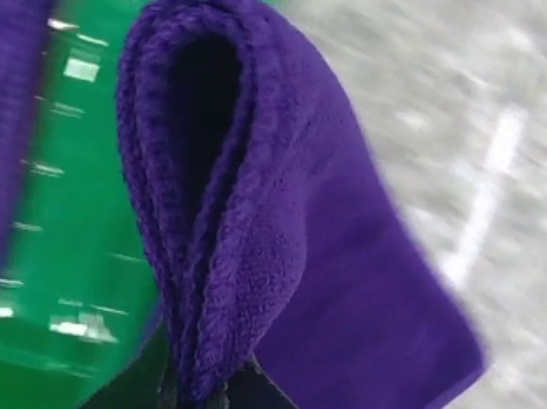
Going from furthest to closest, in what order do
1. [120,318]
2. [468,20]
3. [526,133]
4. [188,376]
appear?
1. [526,133]
2. [468,20]
3. [120,318]
4. [188,376]

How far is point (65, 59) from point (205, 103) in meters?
0.16

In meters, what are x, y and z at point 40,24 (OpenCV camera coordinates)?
(-0.077, -0.060, 0.214)

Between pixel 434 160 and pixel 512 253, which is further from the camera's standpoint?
pixel 512 253

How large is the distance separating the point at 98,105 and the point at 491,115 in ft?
0.59

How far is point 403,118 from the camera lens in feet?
0.99

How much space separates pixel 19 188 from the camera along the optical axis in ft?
0.80

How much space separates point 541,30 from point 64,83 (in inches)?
8.52

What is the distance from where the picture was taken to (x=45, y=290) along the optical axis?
265 mm

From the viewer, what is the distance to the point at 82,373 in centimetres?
27.4

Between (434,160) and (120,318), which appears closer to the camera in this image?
(120,318)

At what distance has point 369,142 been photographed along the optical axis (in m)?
0.30

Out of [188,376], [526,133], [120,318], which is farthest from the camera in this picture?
[526,133]

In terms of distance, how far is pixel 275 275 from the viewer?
0.12 m

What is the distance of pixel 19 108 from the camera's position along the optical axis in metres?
0.22

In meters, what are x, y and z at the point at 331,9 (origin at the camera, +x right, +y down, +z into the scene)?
(0.024, -0.082, 0.282)

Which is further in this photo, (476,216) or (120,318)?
(476,216)

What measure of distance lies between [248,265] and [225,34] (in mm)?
38

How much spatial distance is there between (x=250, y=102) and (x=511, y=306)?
27.6 centimetres

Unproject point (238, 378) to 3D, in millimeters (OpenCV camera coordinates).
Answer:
(-5, 27, 100)

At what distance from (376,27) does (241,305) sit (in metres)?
0.21

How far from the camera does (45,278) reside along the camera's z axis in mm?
264

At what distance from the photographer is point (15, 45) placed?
0.21 metres
